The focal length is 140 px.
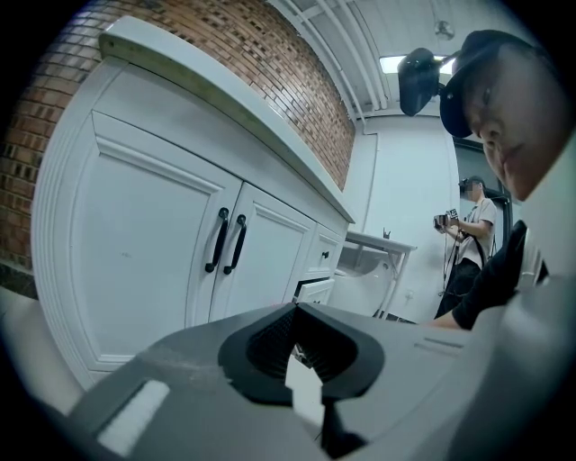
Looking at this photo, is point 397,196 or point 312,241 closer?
point 312,241

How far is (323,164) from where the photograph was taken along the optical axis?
1.265 meters

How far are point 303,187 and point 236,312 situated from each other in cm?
37.8

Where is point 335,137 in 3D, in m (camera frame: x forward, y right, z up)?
(1.336, 0.494, 1.101)

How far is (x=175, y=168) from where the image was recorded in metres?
0.153

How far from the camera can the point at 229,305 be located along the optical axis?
271mm

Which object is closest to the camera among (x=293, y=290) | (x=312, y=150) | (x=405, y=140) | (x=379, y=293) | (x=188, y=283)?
(x=188, y=283)

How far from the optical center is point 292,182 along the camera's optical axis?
343 millimetres

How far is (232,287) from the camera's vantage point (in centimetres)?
27.3

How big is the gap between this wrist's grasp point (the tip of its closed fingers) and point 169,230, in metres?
0.216

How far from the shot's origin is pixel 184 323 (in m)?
0.198

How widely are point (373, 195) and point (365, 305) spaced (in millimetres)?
1253

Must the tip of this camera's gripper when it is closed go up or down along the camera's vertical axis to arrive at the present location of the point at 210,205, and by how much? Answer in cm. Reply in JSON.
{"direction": "up", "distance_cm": 10.0}

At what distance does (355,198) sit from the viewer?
1622mm

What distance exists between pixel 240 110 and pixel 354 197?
67.96 inches

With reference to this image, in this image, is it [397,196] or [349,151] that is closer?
[397,196]

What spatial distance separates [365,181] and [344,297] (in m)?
1.433

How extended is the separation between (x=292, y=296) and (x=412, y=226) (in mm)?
1536

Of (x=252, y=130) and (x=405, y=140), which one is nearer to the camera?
(x=252, y=130)

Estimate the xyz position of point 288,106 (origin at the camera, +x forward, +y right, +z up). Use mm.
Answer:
(781, -28, 924)

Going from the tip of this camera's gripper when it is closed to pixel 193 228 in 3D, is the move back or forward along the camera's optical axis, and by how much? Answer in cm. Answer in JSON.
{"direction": "forward", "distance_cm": 9.0}

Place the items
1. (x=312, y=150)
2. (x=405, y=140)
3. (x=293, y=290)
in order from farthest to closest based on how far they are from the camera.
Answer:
(x=405, y=140) > (x=312, y=150) > (x=293, y=290)

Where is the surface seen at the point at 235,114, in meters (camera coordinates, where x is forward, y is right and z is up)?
(0.180, -0.098, 0.203)

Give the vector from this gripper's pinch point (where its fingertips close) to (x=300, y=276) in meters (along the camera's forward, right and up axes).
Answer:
(0.358, 0.020, -0.103)

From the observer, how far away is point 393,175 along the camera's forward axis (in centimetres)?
139.3

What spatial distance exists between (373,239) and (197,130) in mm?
1060

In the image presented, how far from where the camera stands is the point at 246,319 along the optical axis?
0.247ft
